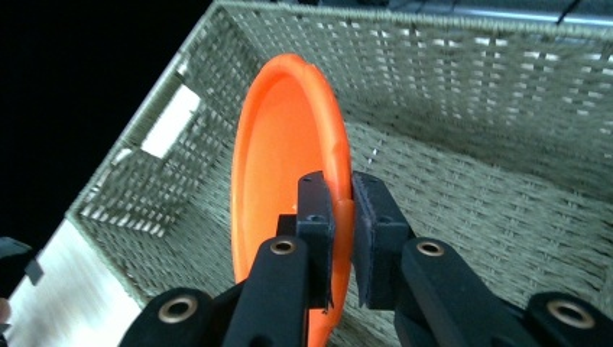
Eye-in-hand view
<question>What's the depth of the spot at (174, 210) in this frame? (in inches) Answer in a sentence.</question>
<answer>The z-distance from the camera to the spot at (174, 210) is 14.8 inches.</answer>
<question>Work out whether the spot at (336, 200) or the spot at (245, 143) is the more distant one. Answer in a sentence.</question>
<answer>From the camera's viewpoint, the farther of the spot at (336, 200) and the spot at (245, 143) is the spot at (245, 143).</answer>
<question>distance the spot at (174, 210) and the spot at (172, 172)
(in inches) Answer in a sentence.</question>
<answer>The spot at (174, 210) and the spot at (172, 172) sit about 2.0 inches from each other.</answer>
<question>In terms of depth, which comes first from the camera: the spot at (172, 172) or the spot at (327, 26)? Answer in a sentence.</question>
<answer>Looking at the spot at (172, 172) and the spot at (327, 26), the camera sits closer to the spot at (327, 26).</answer>
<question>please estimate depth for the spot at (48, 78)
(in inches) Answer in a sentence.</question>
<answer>Measured from the camera, the spot at (48, 78) is 20.6 inches away.</answer>
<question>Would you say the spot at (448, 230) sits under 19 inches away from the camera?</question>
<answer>Yes.</answer>
